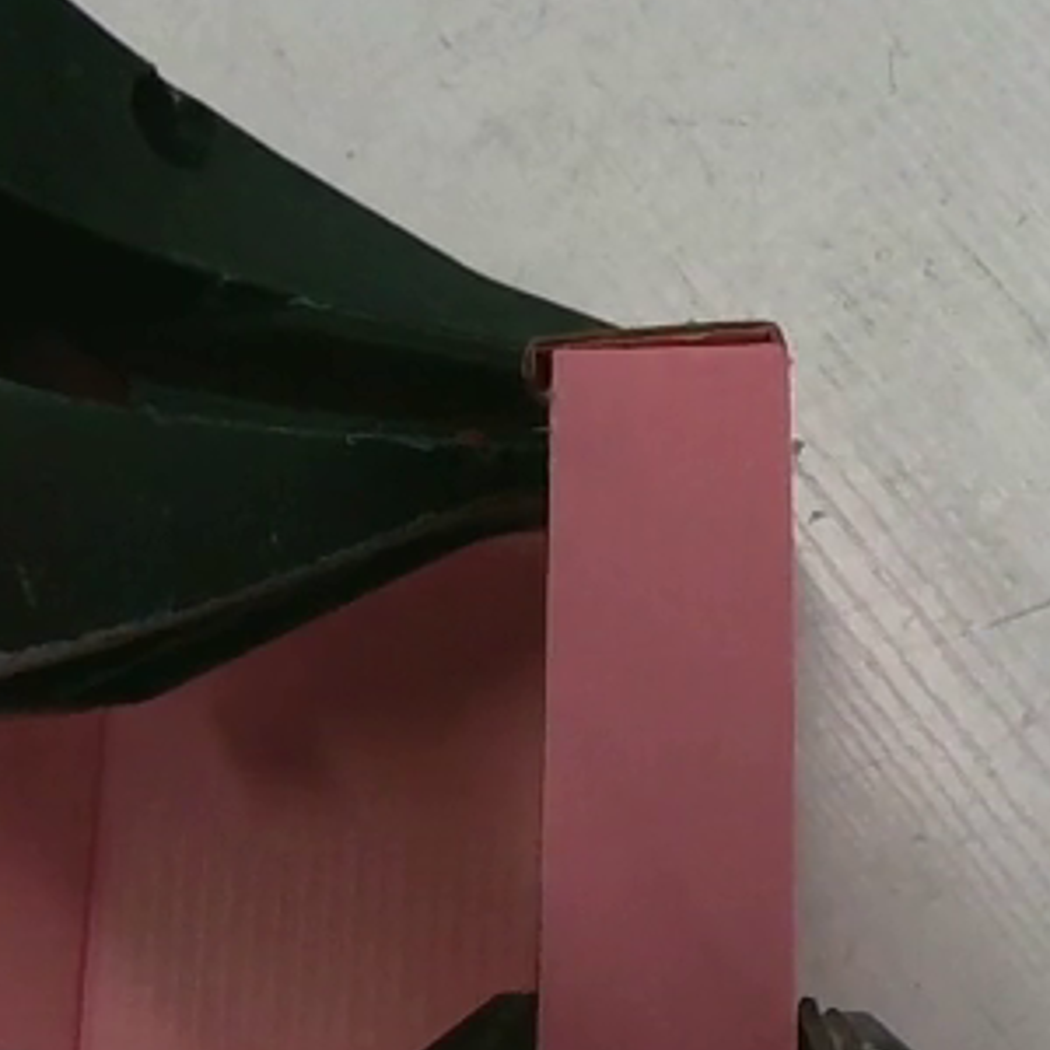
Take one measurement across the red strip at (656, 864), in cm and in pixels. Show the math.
Physical size ~ 2.3 cm
Endpoints: (544, 864), (792, 864)
Apparent size = 792 - 544 = 248 px
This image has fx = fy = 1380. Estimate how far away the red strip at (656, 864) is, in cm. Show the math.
Depth = focal length * physical size / apparent size = 1380 * 2.3 / 248 = 12.8 cm
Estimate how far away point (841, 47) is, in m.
0.230
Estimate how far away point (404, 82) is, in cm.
24.1
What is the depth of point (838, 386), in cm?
21.6
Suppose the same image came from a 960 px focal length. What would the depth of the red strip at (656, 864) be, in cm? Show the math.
Depth = focal length * physical size / apparent size = 960 * 2.3 / 248 = 8.9 cm
